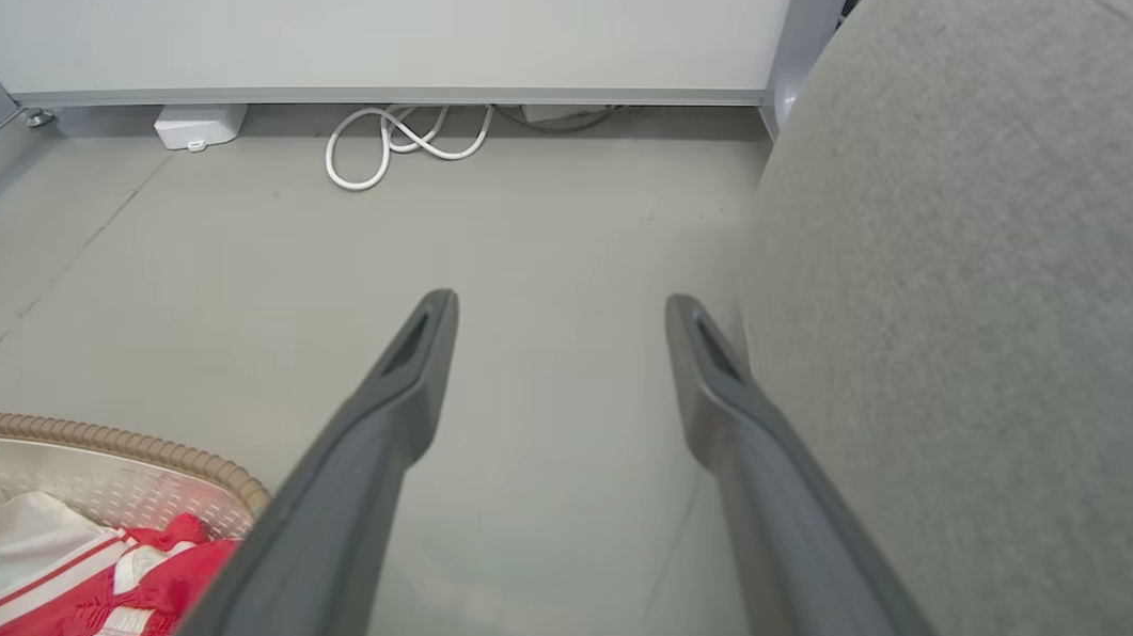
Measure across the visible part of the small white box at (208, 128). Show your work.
Real size ≈ 10.0 cm
Endpoints: (155, 129), (240, 128)
Apparent size = √((240 − 155)² + (129 − 128)²) = 85 px
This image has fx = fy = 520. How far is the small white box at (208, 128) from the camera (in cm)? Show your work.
Distance from the camera = focal length × real size / apparent size = 520 × 10.0 / 85 = 61.2 cm
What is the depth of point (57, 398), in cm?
43.3
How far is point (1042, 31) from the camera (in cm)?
13.8
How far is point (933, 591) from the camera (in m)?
0.130
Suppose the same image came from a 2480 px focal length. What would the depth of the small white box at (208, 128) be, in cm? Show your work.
Distance from the camera = focal length × real size / apparent size = 2480 × 10.0 / 85 = 291.8 cm
